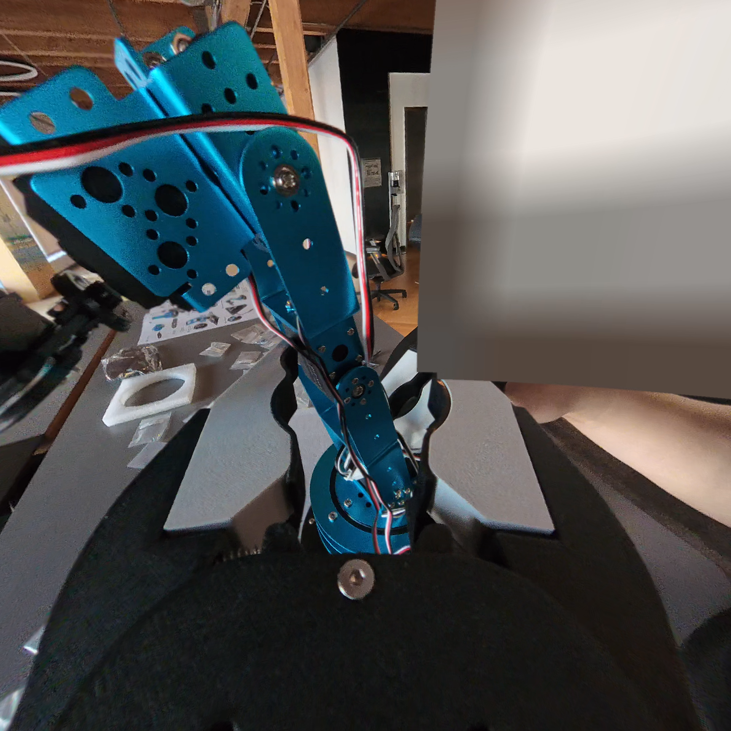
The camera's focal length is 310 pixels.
distance from the spot at <92, 403> to the spot at <25, 264>?
(A) 3.85 m (B) 11.29 m (C) 6.59 m (D) 2.25 m

C

distance from the spot at <7, 248> to the spot at <48, 53>?
(A) 1.06 m (B) 1.72 m (C) 0.65 m (D) 2.81 m

D

distance from the spot at <278, 104> to the spot at <332, 139>?
(A) 6.09 m (B) 12.38 m

A

Does the spot at <92, 403> or the spot at <48, 53> sit farther from the camera?
(A) the spot at <92, 403> (B) the spot at <48, 53>

B

Work out how far the spot at <25, 264> is from the camera's viewpoint.
(A) 1.94 m (B) 1.24 m (C) 4.73 m (D) 3.03 m

C

Measure how much further back the spot at <7, 248> is relative to the spot at <79, 128>.
(A) 3.04 m (B) 2.11 m (C) 6.30 m (D) 4.37 m

D

What's farther from the viewpoint: the spot at <332, 139> or the spot at <278, 104>?
(A) the spot at <278, 104> (B) the spot at <332, 139>

B

